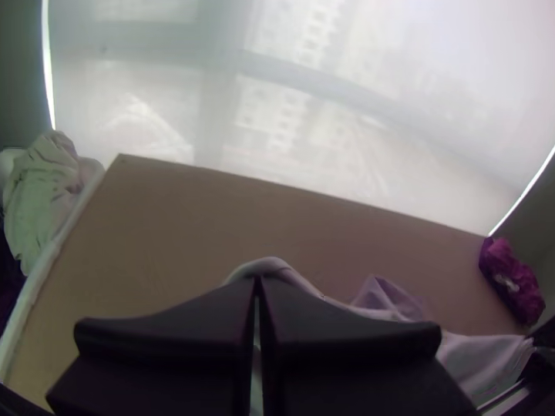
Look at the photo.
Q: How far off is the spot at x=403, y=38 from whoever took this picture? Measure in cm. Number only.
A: 52.9
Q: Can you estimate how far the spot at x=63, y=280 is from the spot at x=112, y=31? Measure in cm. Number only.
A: 61.1
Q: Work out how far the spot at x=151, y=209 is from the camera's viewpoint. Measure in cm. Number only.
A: 42.9
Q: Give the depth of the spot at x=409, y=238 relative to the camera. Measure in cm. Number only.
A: 57.8
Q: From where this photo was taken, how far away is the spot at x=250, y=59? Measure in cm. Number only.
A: 58.4
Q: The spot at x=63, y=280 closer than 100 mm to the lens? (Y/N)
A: N
